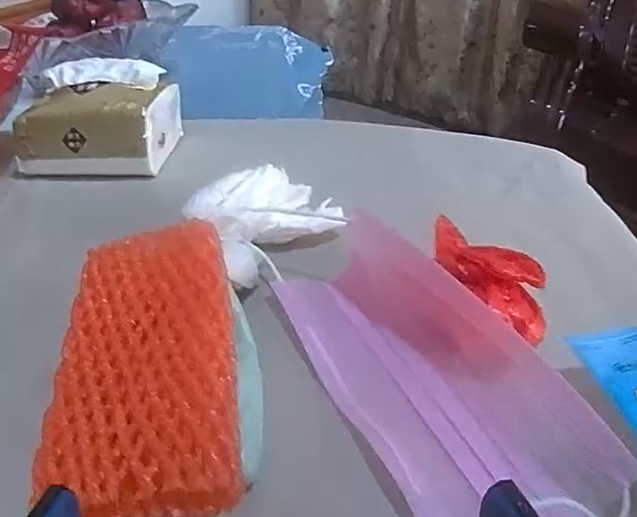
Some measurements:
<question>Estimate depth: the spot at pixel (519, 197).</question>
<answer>40.7 centimeters</answer>
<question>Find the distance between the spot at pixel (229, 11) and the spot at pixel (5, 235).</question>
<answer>237.4 centimeters</answer>
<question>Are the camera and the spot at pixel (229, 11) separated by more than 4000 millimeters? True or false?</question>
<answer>false</answer>
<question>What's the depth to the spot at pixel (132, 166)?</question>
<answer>38.3 centimeters</answer>
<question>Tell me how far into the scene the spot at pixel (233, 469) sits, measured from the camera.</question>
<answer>14.4 centimeters</answer>
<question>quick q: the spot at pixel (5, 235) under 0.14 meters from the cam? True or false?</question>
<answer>false</answer>
